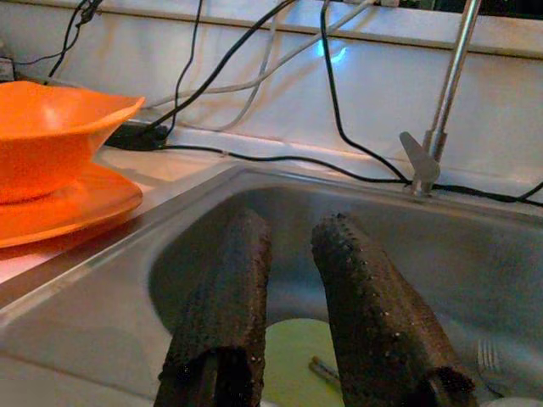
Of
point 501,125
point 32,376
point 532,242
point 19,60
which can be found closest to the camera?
point 32,376

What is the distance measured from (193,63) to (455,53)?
36.8 cm

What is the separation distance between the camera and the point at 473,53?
1.495 ft

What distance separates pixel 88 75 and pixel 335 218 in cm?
62.0

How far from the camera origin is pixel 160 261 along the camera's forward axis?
0.225m

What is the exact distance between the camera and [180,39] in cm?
52.3

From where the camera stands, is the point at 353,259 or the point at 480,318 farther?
the point at 480,318

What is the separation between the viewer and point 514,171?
0.495m

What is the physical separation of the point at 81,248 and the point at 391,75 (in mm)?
448

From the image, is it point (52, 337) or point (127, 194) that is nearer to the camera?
point (52, 337)

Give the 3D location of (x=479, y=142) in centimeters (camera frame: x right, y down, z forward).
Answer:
(30.5, -8.6, 49.2)

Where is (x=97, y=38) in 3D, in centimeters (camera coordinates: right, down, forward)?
(-28.5, -26.7, 55.4)

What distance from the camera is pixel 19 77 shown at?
59.2 cm

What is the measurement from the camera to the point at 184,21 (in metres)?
0.515

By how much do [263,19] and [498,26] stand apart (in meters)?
0.296

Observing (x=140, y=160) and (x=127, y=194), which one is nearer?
(x=127, y=194)

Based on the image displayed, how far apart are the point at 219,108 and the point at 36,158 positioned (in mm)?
365

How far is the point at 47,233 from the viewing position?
0.597 ft

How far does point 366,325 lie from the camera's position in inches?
2.57

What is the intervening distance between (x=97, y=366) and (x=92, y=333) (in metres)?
0.021

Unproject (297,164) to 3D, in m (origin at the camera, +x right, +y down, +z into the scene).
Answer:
(0.041, -0.056, 0.536)

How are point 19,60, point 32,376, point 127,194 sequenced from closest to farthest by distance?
point 32,376 < point 127,194 < point 19,60

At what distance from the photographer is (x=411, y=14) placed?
1.440ft
